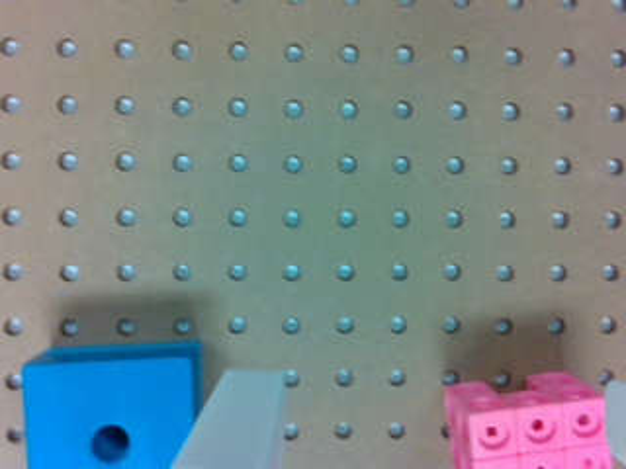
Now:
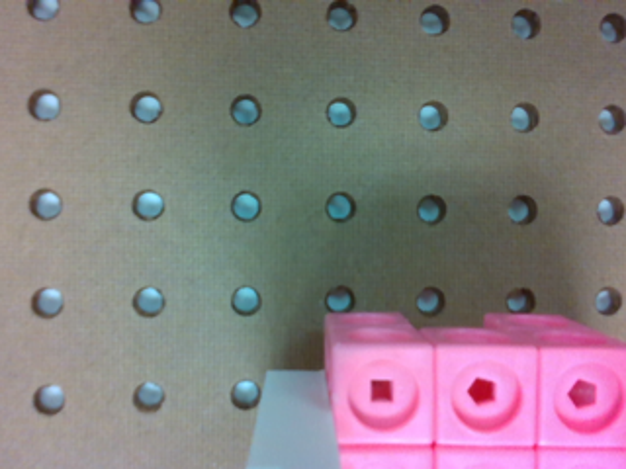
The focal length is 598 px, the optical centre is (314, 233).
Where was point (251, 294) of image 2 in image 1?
[399, 373]
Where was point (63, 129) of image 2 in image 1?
[301, 285]
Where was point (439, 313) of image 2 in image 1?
[508, 384]
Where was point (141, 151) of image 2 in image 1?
[342, 296]
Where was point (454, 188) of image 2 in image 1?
[516, 314]
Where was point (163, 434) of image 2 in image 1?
[352, 450]
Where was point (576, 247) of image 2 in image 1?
[587, 346]
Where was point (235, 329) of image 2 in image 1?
[391, 393]
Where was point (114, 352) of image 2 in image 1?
[326, 405]
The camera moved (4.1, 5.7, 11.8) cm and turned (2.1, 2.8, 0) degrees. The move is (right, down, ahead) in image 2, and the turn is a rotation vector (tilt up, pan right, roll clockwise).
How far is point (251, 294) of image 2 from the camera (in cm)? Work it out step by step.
Match in image 1: (399, 373)
Lens distortion: small
Corrected for the turn = (399, 373) rotated by (-2.1, -2.8, 0) degrees = (370, 395)
Parallax in x = 370 - 251 = 119 px
Pixels from centre = 370 - 314 = 56 px
Depth = (focal length × move right - pixels from centre × move ahead) / parallax = (598 × 4.1 - 56 × 11.8) / 119 = (2451.8 - 660.8) / 119 = 1791 / 119 = 15.1 cm
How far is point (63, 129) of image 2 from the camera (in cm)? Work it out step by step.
Match in image 1: (301, 285)
Lens distortion: small
Corrected for the turn = (301, 285) rotated by (-2.1, -2.8, 0) degrees = (272, 307)
Parallax in x = 272 - 63 = 209 px
Pixels from centre = 272 - 314 = -42 px
Depth = (focal length × move right - pixels from centre × move ahead) / parallax = (598 × 4.1 - (-42) × 11.8) / 209 = (2451.8 - (-495.6)) / 209 = 2947.4 / 209 = 14.1 cm
